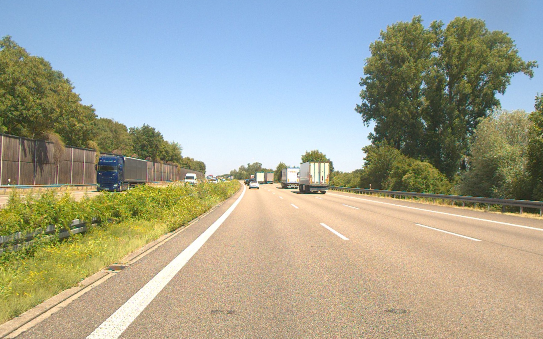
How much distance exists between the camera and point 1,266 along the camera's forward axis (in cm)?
791

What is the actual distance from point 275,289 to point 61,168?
66692mm

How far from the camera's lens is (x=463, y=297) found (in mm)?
7412

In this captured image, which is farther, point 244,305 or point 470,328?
point 244,305

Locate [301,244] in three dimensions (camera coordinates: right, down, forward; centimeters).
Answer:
(76, 180, 1368)

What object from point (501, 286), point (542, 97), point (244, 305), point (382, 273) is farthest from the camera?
point (542, 97)

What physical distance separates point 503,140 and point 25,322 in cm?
3521

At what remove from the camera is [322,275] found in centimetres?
912

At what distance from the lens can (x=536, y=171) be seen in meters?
32.4

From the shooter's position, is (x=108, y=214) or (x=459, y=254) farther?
(x=108, y=214)

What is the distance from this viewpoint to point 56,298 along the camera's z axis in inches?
284

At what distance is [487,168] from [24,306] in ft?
121

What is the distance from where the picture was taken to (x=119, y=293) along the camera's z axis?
7576 mm

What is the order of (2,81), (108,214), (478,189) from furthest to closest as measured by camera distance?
1. (2,81)
2. (478,189)
3. (108,214)

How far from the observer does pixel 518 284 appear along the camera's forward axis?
27.5 ft

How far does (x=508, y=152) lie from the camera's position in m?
36.6

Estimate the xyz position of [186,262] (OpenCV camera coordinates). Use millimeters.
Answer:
(-1638, 1710, 10457)

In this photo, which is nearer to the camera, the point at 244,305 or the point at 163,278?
the point at 244,305

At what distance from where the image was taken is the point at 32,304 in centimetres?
648

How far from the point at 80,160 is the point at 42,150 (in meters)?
13.6

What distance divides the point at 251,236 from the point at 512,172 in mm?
26461

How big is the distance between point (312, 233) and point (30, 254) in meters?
9.14

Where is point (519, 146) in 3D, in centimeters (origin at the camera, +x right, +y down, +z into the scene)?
(1737, -156, 3772)
